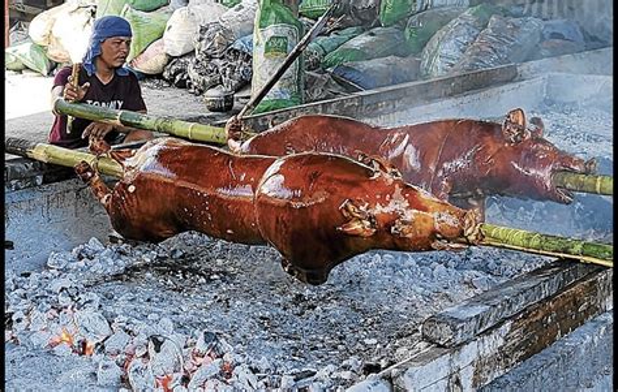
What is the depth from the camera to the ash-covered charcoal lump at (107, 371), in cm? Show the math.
Edges: (95, 373), (122, 373)
Real size across the view: about 9.4 cm
Apparent size = 122 - 95 = 27 px
Focal length: about 900 px
Depth = focal length * real size / apparent size = 900 * 9.4 / 27 = 313.3 cm
